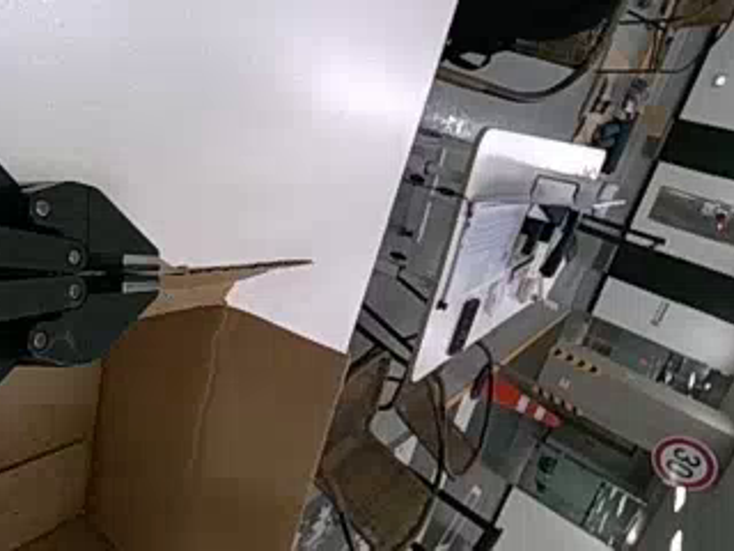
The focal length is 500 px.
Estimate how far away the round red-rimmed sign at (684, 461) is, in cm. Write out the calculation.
True size ≈ 41.1 cm
Edge pixels: (684, 437), (684, 485)
Size in pixels = 485 - 437 = 48 px
Depth = focal length × true size / size in pixels = 500 × 41.1 / 48 = 428.1 cm
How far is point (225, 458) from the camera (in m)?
0.269
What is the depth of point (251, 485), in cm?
26.5
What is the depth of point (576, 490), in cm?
825.9
